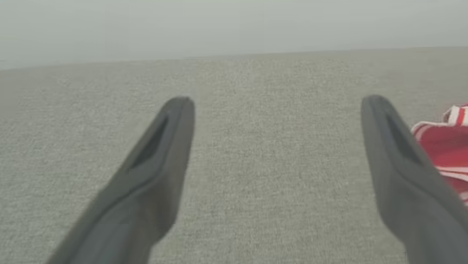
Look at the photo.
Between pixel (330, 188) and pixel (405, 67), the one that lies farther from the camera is pixel (405, 67).
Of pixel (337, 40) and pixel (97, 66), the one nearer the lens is pixel (97, 66).
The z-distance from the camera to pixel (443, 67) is 16.5 inches.
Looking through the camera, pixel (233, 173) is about 12.1 inches away.
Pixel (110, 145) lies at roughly 13.7 inches from the camera.
